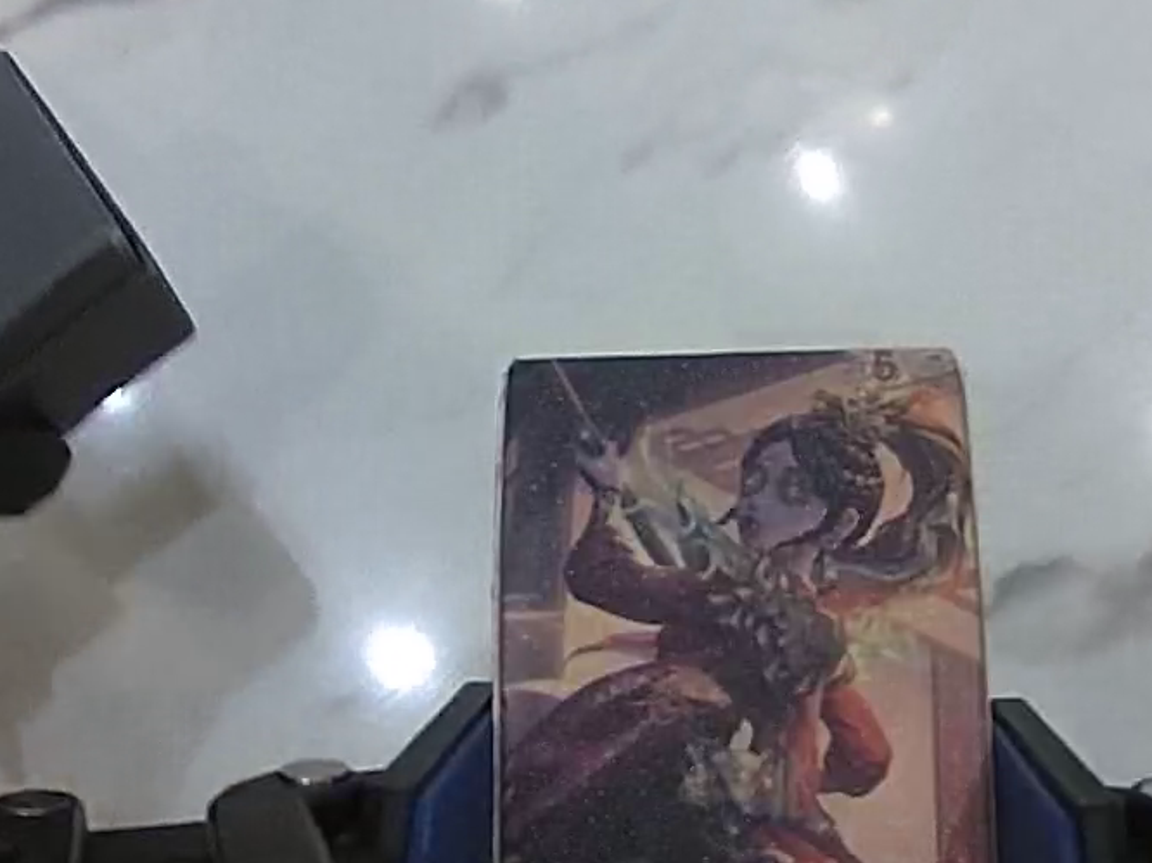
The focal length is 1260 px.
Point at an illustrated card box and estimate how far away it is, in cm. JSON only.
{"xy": [748, 728], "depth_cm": 11.1}
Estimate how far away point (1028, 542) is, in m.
0.25
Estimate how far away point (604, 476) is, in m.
0.12
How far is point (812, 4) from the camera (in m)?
0.32
